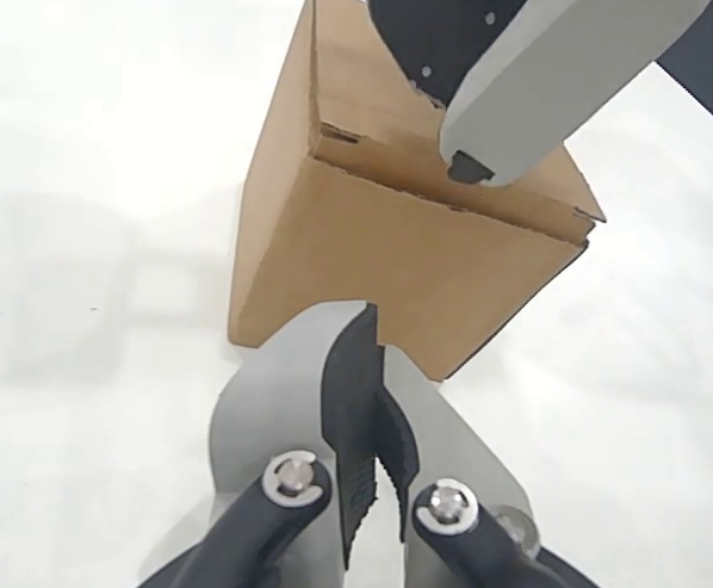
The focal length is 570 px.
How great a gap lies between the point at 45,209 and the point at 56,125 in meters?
0.042

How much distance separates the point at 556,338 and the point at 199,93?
191mm

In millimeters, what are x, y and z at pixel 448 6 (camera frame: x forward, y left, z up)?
(118, -18, 57)

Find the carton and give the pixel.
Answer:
(391, 258)

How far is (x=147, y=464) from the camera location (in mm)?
151

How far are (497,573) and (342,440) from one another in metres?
0.031

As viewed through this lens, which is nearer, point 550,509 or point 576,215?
point 576,215

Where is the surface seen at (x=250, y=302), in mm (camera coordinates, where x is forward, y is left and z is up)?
(165, 30, -3)

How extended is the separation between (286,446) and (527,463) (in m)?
0.152

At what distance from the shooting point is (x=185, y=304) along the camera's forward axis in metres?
0.188

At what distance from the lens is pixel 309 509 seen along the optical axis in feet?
0.237

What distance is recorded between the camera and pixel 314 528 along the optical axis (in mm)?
73

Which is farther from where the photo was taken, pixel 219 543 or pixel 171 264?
pixel 171 264

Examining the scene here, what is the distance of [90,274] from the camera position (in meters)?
0.181

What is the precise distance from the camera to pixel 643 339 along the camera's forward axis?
28.4cm

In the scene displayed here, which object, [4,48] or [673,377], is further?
[673,377]

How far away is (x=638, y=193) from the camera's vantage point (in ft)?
1.234

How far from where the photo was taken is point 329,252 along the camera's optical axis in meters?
0.150
